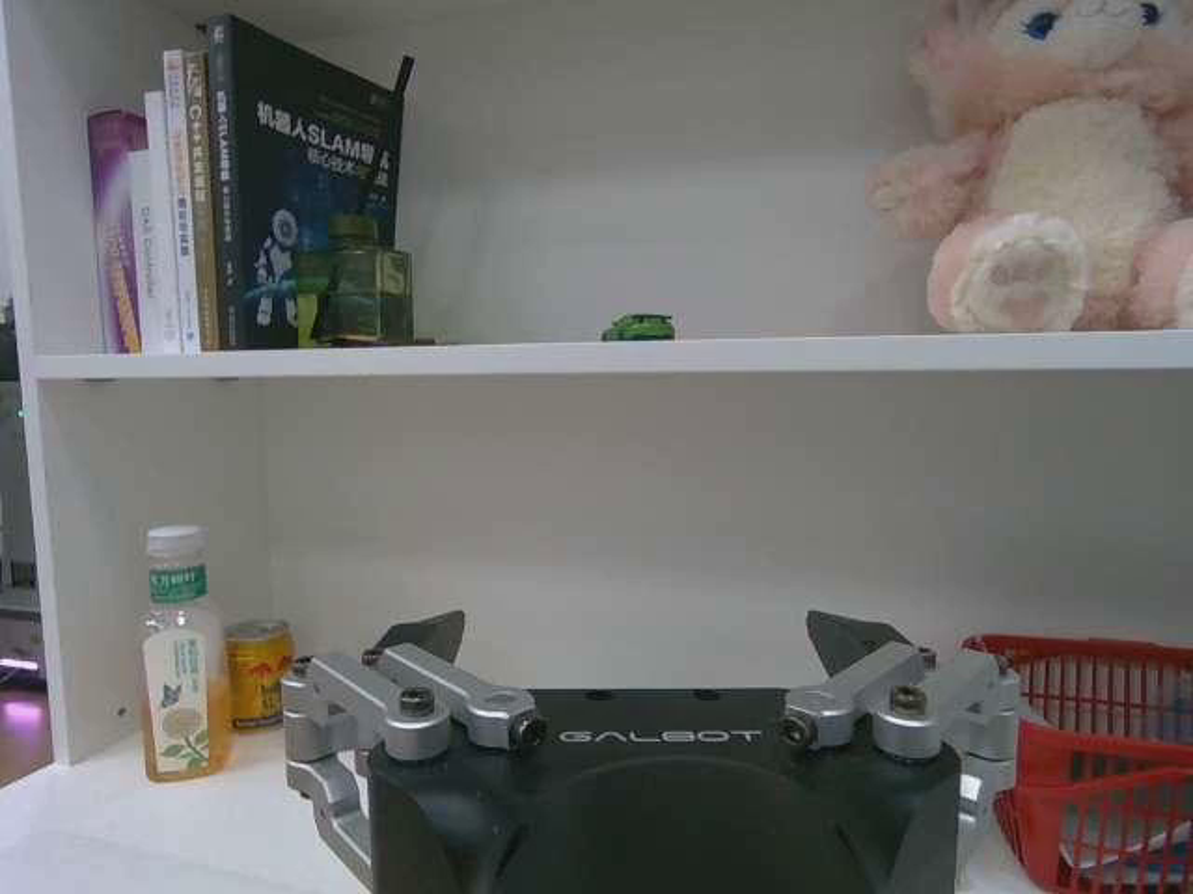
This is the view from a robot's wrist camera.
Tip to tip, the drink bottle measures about 20.6 centimetres.
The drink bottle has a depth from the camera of 57.6 centimetres.
